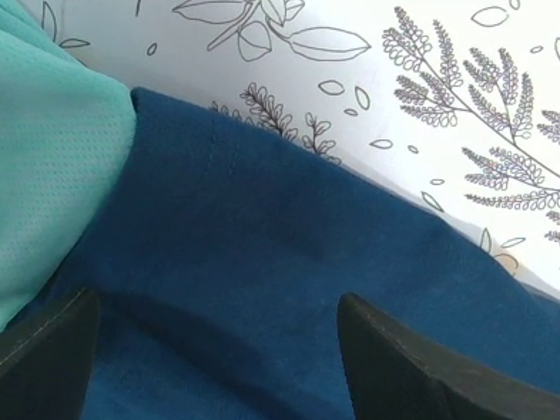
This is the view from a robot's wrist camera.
(1) For this image, determine the depth of the spot at (x=499, y=392). I need it in cm. Digits only.
Solution: 8.4
(2) Straight-line distance, the spot at (x=499, y=392) to the spot at (x=513, y=278)? I need it in cm. Digits only.
Solution: 9.9
(3) What's the range from the camera to the spot at (x=415, y=135)? I need it in cm. Digits only.
Solution: 15.9
(4) Less than 34 cm from the camera: is that where the spot at (x=298, y=219) is? True or false?
Solution: True.
